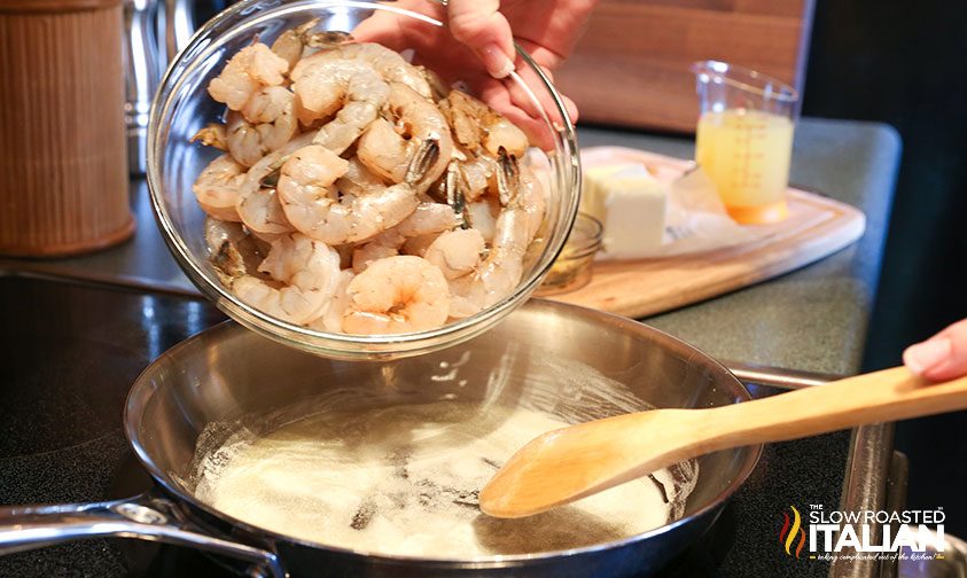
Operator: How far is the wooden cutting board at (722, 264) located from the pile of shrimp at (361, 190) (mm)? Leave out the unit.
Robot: 297
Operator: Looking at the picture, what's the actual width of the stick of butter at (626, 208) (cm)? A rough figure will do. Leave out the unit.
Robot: 6
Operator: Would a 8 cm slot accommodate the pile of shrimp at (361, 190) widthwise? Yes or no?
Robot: No
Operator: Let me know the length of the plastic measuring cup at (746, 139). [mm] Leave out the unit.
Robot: 102
